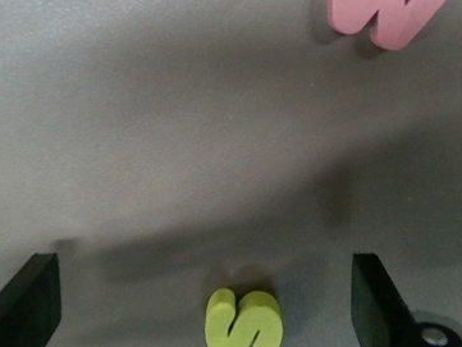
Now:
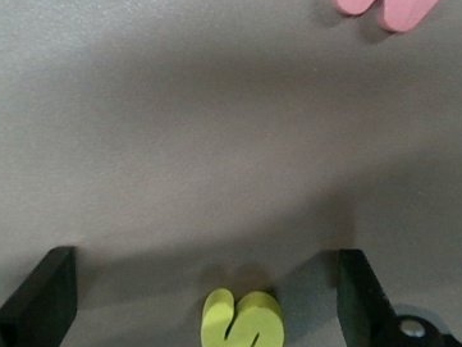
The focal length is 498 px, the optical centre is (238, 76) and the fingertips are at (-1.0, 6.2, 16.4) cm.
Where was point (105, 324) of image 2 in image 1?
[101, 313]
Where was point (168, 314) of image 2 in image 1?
[167, 304]
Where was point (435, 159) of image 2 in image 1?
[430, 152]
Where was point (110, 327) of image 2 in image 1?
[107, 316]
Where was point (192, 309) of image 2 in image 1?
[195, 305]
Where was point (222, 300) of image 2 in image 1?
[225, 300]
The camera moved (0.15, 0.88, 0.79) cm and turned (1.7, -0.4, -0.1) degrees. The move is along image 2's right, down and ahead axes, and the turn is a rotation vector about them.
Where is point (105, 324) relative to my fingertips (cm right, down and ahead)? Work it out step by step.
In image 1: (101, 313)
Lens distortion: small
Without the rotation = (101, 313) rotated by (-1.7, 0.4, 0.1) degrees = (102, 331)
Disparity in y = 331 - 324 = 7 px, too small to triangulate
Depth by eye ≈ 14.8 cm
Right of the camera = (x - centre x) * depth / focal length = (105 - 238) * 14.8 / 498 = -4.0 cm
Down from the camera = (y - centre y) * depth / focal length = (324 - 76) * 14.8 / 498 = 7.4 cm
From the fingertips = (right, down, depth) - fingertips = (-4.0, 7.4, 14.8) - (-1.0, 6.2, 16.4) = (-3.0, 1.2, -1.6) cm
Between the fingers? maybe
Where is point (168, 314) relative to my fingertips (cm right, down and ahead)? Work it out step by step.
In image 1: (167, 304)
Lens distortion: small
Without the rotation = (167, 304) rotated by (-1.7, 0.4, 0.1) degrees = (169, 322)
Disparity in y = 322 - 314 = 8 px, too small to triangulate
Depth by eye ≈ 14.9 cm
Right of the camera = (x - centre x) * depth / focal length = (168 - 238) * 14.9 / 498 = -2.1 cm
Down from the camera = (y - centre y) * depth / focal length = (314 - 76) * 14.9 / 498 = 7.1 cm
From the fingertips = (right, down, depth) - fingertips = (-2.1, 7.1, 14.9) - (-1.0, 6.2, 16.4) = (-1.1, 0.9, -1.5) cm
Between the fingers? yes
